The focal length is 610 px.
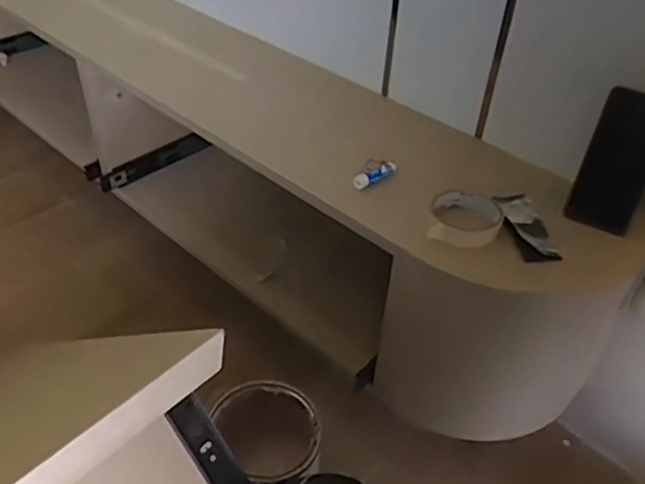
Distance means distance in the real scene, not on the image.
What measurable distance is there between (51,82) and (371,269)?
36.09 inches

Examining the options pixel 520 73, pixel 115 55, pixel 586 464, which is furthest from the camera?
pixel 586 464

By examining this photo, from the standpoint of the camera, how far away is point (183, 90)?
3.147 ft

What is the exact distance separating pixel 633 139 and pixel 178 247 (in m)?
0.777

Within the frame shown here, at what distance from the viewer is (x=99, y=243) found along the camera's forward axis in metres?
1.215

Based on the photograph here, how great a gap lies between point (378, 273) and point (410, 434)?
286 mm

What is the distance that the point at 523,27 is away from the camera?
24.74 inches

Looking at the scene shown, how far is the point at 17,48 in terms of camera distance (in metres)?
1.554

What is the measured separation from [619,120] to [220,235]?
2.082 ft

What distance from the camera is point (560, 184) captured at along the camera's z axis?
101.2 cm

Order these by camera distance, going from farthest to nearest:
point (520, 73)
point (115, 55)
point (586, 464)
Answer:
point (586, 464), point (115, 55), point (520, 73)

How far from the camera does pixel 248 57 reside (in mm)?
1069

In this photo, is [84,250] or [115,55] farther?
[84,250]

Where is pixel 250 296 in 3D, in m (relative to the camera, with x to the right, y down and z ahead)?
(-0.126, 0.096, 1.072)

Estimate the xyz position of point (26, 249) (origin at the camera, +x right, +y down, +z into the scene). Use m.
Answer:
(-0.605, 0.016, 1.250)

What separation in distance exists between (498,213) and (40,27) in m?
0.877

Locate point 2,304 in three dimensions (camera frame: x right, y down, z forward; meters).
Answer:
(-0.654, 0.127, 1.250)

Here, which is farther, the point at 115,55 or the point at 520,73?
the point at 115,55

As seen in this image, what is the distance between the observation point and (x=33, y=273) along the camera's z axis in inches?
49.12

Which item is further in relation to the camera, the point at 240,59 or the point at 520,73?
the point at 240,59

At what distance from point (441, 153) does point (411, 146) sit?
5.4cm

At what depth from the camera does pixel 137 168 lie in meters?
1.244

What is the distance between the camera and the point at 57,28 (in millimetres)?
1071
